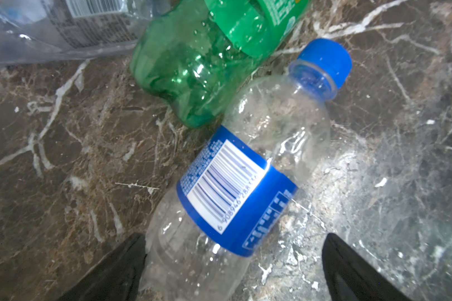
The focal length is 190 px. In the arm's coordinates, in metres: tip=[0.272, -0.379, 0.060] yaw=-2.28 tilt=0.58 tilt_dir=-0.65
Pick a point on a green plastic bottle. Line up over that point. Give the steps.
Green plastic bottle: pixel (214, 48)
Going straight down, the gripper lands at: (232, 245)
Gap right in the picture ~ -0.008 m
Gap up in the picture ~ 0.093 m
Picture right, in the arm's axes = (cos(yaw), sin(yaw)) = (cos(-2.28), sin(-2.28)) = (-0.651, -0.759)
Picture up, in the arm's axes = (-sin(yaw), cos(yaw)) = (0.759, -0.651)
Move = gap right * picture right + gap up * picture up = -0.008 * (-0.651, -0.759) + 0.093 * (0.759, -0.651) = (0.076, -0.054) m
Target = tip + move = (0.272, -0.379) + (0.076, -0.054) = (0.348, -0.433) m
Distance to move = sqrt(0.076**2 + (-0.054)**2) = 0.093 m
Lined up to begin with (within 0.02 m)? 0.093 >= 0.02, so no
